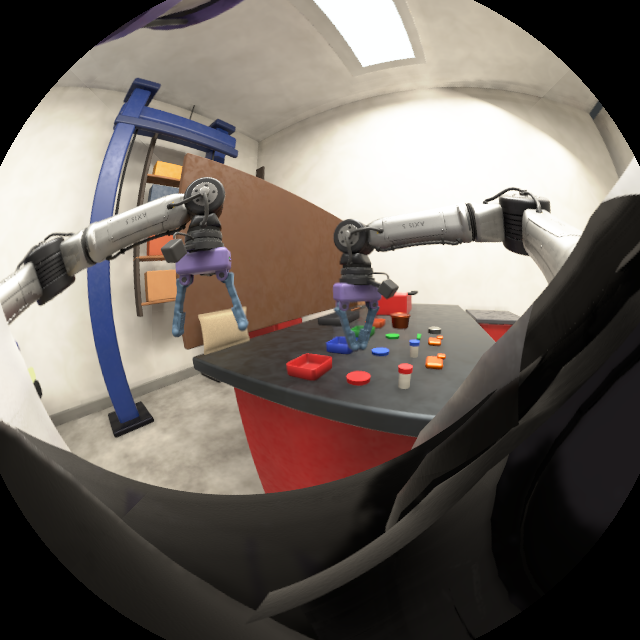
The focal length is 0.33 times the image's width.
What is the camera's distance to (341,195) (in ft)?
8.208

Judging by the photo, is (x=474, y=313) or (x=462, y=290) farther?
(x=462, y=290)

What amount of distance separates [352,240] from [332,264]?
1240 mm

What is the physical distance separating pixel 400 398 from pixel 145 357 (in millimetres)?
2662

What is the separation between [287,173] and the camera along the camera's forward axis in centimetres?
283.6

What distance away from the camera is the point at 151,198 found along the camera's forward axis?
1.434 meters

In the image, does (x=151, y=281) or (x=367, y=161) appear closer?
(x=151, y=281)

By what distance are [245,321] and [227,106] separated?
3802 mm

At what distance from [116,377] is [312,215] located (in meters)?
2.006

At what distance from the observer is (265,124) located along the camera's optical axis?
2506mm

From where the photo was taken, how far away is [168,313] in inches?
84.49

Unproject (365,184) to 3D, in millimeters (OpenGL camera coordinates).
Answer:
(581, 1731, -2314)

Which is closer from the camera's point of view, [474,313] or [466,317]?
[466,317]

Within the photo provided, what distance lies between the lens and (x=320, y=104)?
6.945 feet

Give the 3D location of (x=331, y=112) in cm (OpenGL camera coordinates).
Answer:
(18.2, 327.8, -224.2)

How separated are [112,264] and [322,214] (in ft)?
7.341

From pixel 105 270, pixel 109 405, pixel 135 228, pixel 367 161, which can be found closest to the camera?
pixel 135 228

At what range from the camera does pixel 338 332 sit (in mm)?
909

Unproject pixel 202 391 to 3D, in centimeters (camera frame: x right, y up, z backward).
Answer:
(-128.7, -78.3, -201.1)

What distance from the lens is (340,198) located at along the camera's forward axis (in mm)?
2518

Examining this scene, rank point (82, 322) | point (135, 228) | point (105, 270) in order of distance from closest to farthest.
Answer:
point (135, 228) < point (105, 270) < point (82, 322)

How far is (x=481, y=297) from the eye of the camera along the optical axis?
1.897 meters

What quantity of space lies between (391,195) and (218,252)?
2.580 meters
